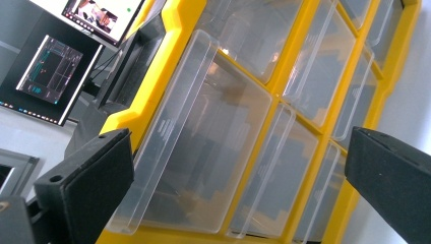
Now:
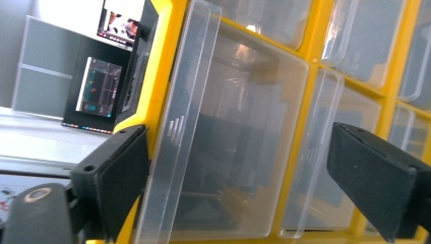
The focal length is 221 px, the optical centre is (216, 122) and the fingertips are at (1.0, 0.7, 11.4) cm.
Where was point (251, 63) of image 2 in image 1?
[226, 85]
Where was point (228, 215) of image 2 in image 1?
[183, 212]
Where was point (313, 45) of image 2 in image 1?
[278, 82]
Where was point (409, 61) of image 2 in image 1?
[342, 110]
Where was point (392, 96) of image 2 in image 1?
[327, 134]
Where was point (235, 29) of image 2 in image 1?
[223, 58]
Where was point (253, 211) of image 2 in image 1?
[206, 211]
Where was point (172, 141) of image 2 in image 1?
[161, 137]
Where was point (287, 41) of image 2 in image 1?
[258, 74]
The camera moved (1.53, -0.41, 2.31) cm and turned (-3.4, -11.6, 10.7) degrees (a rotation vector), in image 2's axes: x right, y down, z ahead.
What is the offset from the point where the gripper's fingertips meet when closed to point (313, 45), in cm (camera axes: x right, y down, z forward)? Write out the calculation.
Same point in image 1: (278, 82)
Lens distortion: small
Corrected for the turn = (278, 82) rotated by (3.4, 11.6, -10.7) degrees = (320, 48)
Disparity in x = 320 − 313 = 7 px, too small to triangulate
Depth by eye ≈ 14.2 cm
Right of the camera = (x − centre x) × depth ÷ focal length = (313 − 216) × 14.2 ÷ 221 = 6.2 cm
Down from the camera = (y − centre y) × depth ÷ focal length = (45 − 122) × 14.2 ÷ 221 = -4.9 cm
Offset = (right, down, depth) − fingertips = (6.2, -4.9, 14.2) − (1.0, 0.7, 11.4) = (5.2, -5.6, 2.8) cm
Between the fingers? no
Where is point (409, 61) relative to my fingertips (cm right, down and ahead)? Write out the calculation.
Same point in image 1: (342, 110)
Lens distortion: small
Corrected for the turn = (342, 110) rotated by (3.4, 11.6, -10.7) degrees = (405, 62)
Disparity in x = 405 − 409 = -4 px, too small to triangulate
Depth by eye ≈ 18.5 cm
Right of the camera = (x − centre x) × depth ÷ focal length = (409 − 216) × 18.5 ÷ 221 = 16.2 cm
Down from the camera = (y − centre y) × depth ÷ focal length = (61 − 122) × 18.5 ÷ 221 = -5.1 cm
Offset = (right, down, depth) − fingertips = (16.2, -5.1, 18.5) − (1.0, 0.7, 11.4) = (15.2, -5.8, 7.1) cm
Between the fingers? no
